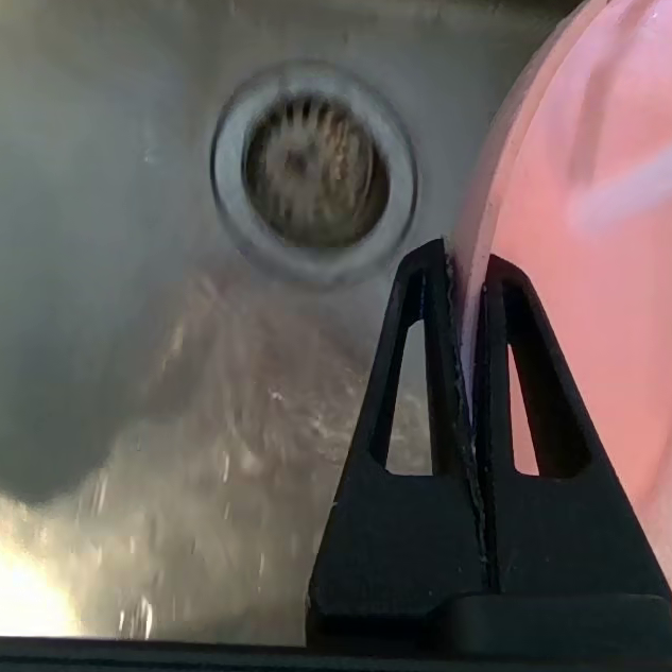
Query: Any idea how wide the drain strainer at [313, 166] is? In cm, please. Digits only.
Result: 10.9
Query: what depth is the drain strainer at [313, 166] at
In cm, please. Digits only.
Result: 37.3
